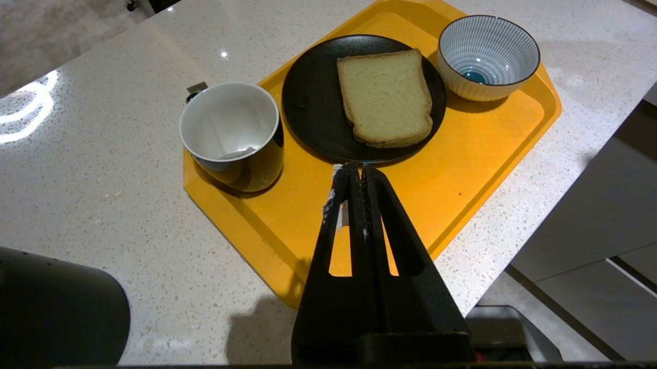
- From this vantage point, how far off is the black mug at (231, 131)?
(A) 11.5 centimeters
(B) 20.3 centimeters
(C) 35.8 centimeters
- (C) 35.8 centimeters
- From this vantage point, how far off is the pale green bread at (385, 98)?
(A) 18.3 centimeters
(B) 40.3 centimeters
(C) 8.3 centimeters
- (B) 40.3 centimeters
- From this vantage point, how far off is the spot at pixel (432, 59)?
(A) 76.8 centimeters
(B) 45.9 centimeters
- (B) 45.9 centimeters
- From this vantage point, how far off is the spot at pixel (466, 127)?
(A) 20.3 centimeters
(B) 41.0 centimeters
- (B) 41.0 centimeters
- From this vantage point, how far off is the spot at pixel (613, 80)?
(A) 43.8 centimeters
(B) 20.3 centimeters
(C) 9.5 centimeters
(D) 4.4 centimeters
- (A) 43.8 centimeters
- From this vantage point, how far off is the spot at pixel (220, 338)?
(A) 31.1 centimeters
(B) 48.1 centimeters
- (A) 31.1 centimeters
